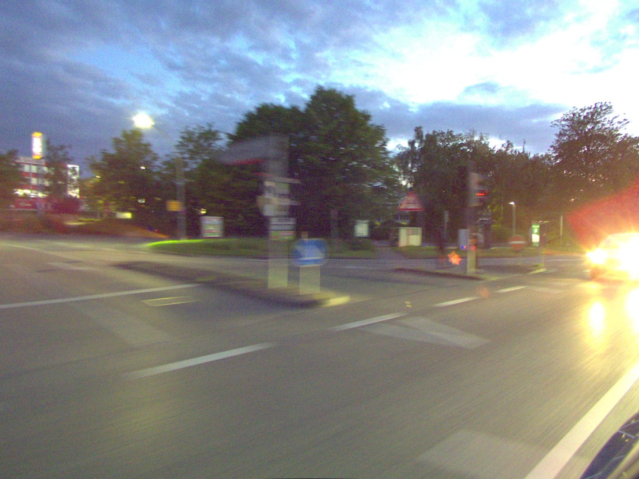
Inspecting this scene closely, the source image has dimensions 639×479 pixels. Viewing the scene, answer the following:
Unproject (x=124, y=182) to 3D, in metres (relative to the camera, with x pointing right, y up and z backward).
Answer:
(-20.87, 5.88, -41.86)

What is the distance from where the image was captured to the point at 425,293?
10047 mm

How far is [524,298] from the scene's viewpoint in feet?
29.9

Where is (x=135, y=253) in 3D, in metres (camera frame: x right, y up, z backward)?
(-11.09, -0.82, -23.71)

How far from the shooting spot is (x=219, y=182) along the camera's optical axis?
29093 millimetres

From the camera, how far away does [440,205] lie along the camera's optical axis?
50.1m

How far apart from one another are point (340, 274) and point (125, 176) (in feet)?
109

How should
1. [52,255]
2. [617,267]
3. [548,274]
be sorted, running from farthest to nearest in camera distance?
[52,255] → [548,274] → [617,267]

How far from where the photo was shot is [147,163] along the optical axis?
140 ft

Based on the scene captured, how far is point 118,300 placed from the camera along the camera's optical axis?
8.67 m

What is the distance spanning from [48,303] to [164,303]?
2496 millimetres

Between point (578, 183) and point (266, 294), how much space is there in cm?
5258

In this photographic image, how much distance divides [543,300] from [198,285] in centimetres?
852

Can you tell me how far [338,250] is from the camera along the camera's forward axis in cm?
2472

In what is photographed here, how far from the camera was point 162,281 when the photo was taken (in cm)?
1167

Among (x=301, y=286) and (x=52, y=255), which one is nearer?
(x=301, y=286)

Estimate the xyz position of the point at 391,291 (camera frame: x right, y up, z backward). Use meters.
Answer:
(1.87, -1.30, -10.43)

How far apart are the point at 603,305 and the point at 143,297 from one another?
9.87 metres

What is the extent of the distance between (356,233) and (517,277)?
20.5 m

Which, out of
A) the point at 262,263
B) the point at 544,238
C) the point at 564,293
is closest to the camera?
the point at 564,293

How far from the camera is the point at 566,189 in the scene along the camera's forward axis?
5427cm

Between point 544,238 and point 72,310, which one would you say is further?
point 544,238

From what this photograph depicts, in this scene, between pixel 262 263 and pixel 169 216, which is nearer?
pixel 262 263
